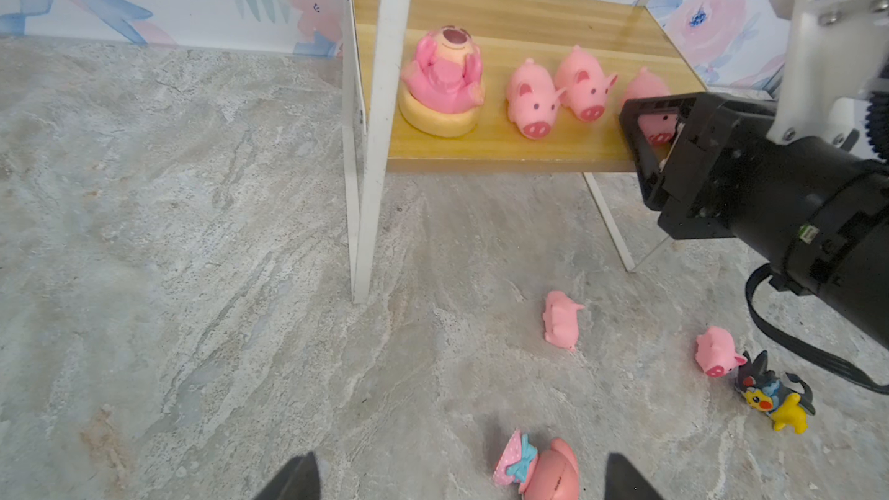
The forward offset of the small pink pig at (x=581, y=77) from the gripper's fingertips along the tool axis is 8.7 in.
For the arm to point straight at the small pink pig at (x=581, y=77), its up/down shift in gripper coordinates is 2.0 in up.
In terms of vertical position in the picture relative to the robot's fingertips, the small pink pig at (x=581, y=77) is further up.
